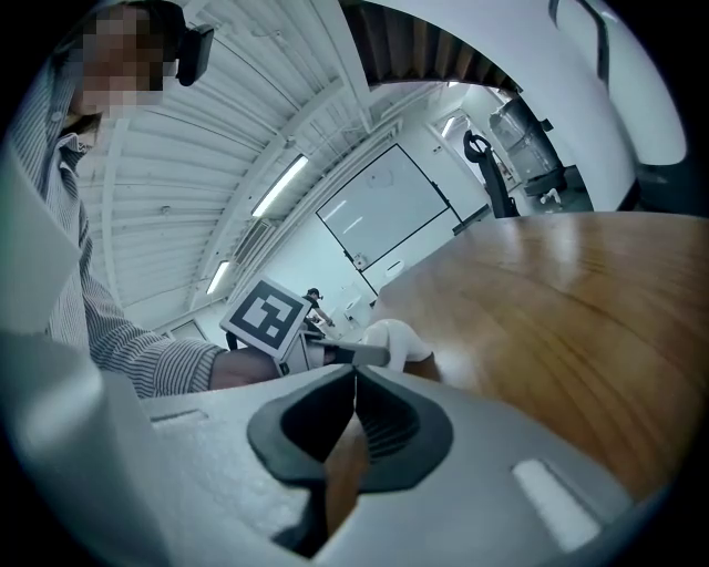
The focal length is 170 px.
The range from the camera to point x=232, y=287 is 4.23 m.
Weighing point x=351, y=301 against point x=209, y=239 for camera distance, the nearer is point x=209, y=239.
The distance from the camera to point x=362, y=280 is 3.65 m.
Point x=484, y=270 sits 0.32 m from the camera.
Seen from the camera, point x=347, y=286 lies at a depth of 3.61 m.
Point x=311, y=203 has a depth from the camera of 3.26 m.
